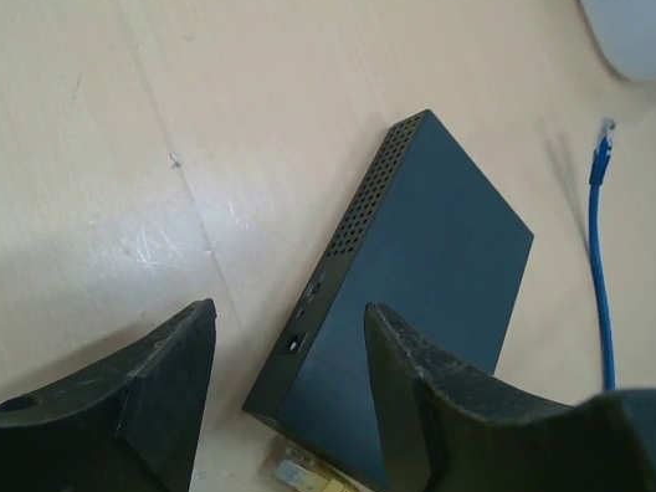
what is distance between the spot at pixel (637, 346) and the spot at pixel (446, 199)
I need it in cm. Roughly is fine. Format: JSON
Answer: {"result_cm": 27}
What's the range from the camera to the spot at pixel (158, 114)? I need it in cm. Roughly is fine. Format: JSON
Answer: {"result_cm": 18}
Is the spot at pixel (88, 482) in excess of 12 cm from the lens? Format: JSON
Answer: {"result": false}
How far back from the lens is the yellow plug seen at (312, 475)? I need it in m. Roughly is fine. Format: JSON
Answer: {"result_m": 0.18}
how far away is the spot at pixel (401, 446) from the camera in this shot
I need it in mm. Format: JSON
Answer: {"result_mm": 100}
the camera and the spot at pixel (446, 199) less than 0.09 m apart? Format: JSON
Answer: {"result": false}
